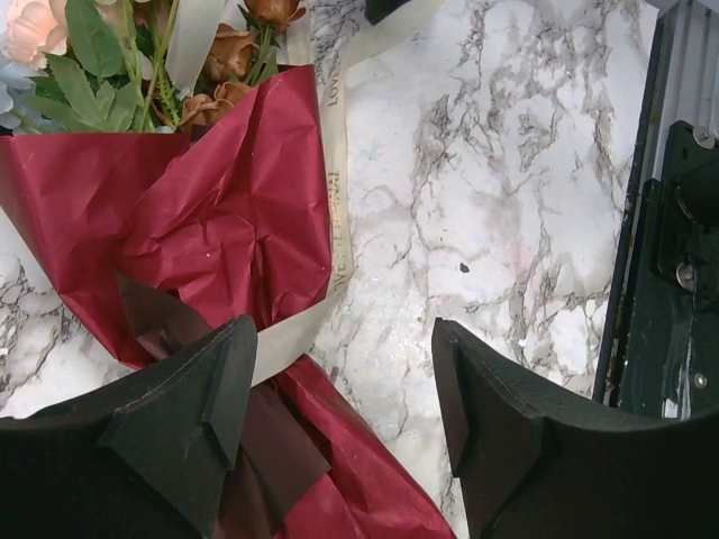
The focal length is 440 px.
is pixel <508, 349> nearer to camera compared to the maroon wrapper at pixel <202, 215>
No.
